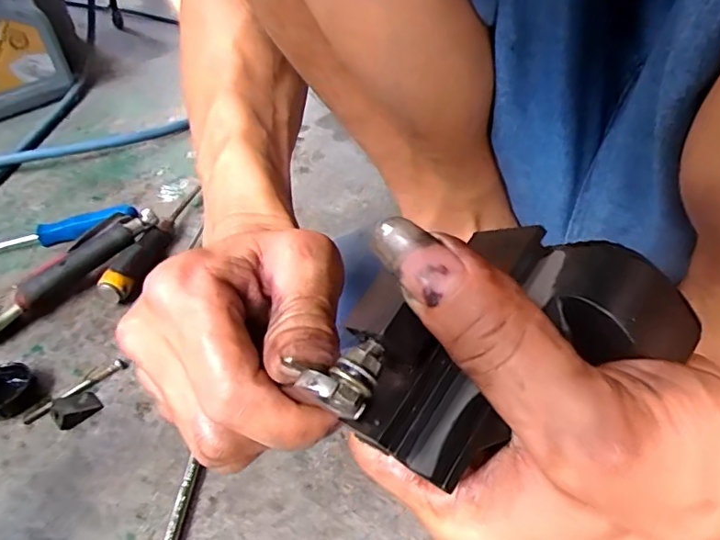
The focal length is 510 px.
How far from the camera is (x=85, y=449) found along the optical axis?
374mm

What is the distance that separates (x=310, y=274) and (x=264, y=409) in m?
0.049

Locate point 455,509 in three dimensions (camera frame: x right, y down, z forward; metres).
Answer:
(0.027, 0.067, 0.144)

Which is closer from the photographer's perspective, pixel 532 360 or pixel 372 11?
pixel 532 360

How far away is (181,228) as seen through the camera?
562mm

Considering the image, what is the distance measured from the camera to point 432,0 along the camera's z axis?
0.611ft

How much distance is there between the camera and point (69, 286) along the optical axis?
1.595 feet

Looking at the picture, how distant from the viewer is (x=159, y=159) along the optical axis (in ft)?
2.273

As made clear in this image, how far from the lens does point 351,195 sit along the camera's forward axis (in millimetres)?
609

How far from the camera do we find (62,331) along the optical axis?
456mm

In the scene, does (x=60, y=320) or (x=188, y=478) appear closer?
(x=188, y=478)

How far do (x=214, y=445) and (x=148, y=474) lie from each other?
22.1 centimetres

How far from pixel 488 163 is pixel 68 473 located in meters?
0.348

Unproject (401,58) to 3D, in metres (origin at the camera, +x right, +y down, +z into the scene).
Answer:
(0.016, -0.083, 0.199)

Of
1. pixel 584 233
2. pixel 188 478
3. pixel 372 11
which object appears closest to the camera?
pixel 372 11

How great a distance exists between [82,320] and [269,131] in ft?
0.961

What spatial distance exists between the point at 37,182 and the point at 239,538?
558mm

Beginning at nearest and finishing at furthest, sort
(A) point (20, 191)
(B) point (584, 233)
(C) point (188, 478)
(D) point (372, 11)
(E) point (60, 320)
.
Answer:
(D) point (372, 11) → (B) point (584, 233) → (C) point (188, 478) → (E) point (60, 320) → (A) point (20, 191)

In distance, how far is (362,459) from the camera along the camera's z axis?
0.543 ft

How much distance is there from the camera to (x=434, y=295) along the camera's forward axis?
12.8 centimetres

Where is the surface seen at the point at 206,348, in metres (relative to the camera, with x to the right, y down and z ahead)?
(-0.047, 0.024, 0.160)

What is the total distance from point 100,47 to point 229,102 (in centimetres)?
87.7
